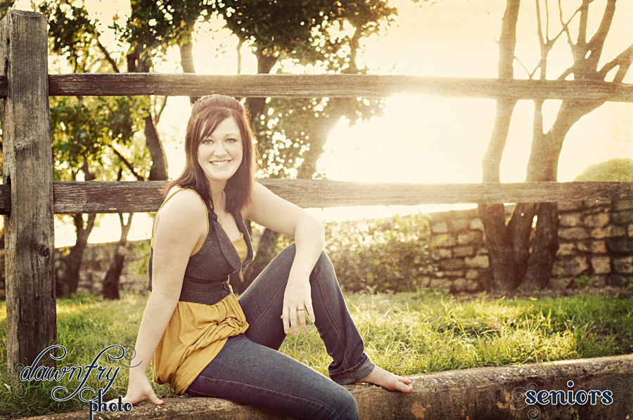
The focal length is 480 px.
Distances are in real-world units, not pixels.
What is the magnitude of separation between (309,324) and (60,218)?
19.3 feet

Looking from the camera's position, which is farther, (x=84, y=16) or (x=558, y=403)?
(x=84, y=16)

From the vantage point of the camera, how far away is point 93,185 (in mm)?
2352

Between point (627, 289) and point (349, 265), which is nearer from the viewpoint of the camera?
point (627, 289)

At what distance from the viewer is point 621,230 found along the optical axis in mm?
4906

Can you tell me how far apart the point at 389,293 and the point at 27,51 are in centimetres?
422

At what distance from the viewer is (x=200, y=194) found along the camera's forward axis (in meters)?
1.92

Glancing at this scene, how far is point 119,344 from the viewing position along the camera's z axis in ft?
9.50

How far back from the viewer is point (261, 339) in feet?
6.70

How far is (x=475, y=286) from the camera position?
19.7 feet

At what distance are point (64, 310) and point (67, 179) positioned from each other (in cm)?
283

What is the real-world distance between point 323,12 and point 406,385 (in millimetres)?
3729

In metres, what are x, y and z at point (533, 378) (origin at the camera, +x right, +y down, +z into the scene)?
(1.08, 0.84, 2.36)

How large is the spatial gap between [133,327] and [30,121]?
1.73 m

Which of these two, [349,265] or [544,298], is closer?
[544,298]

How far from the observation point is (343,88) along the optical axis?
2691mm

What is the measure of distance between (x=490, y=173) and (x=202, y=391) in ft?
12.8

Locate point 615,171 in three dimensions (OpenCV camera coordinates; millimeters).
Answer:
(2764, -361, 4414)

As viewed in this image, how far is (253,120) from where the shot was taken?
4.89 m

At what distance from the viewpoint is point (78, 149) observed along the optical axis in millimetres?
5816

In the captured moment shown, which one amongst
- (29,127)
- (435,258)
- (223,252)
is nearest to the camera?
(223,252)

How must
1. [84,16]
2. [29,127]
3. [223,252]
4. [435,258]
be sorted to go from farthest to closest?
[435,258], [84,16], [29,127], [223,252]

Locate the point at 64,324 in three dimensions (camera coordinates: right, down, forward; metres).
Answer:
(-1.94, 0.88, 3.66)
